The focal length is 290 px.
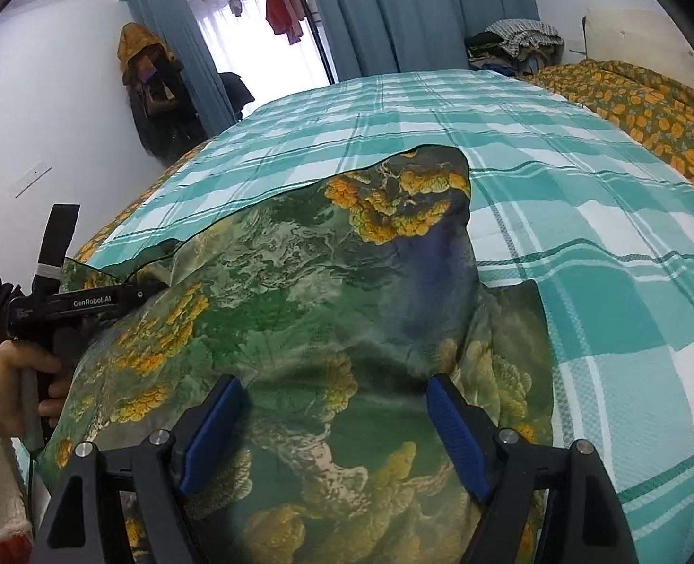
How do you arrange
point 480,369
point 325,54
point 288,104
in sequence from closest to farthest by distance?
point 480,369
point 288,104
point 325,54

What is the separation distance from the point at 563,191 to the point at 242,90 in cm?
314.9

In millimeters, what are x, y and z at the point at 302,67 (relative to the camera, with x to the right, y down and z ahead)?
(-403, -2107, 2250)

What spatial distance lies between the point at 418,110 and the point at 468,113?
0.119 m

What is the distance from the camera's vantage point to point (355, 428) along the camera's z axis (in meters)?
0.107

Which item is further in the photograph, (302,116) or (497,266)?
(302,116)

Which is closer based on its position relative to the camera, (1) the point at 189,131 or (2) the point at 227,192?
(2) the point at 227,192

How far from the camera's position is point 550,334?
0.132 m

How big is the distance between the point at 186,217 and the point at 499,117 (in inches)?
24.62

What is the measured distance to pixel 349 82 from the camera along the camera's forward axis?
1.198 m

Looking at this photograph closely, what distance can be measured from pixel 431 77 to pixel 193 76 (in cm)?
196.2

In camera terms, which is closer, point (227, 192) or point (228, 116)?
point (227, 192)

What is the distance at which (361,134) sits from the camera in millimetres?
489

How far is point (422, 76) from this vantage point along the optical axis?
41.53 inches

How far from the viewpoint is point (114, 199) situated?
5.073 feet

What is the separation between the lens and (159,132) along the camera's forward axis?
1.687 m

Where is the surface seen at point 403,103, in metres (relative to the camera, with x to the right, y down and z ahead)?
(0.154, -0.479, 0.661)

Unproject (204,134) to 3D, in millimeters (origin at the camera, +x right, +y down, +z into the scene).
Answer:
(-1206, -1300, 2053)

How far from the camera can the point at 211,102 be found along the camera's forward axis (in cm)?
194.5

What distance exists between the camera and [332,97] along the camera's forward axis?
3.147ft

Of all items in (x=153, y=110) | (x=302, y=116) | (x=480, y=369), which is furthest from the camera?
(x=153, y=110)

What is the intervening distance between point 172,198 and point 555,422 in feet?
2.204

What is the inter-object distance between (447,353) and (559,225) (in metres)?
0.182
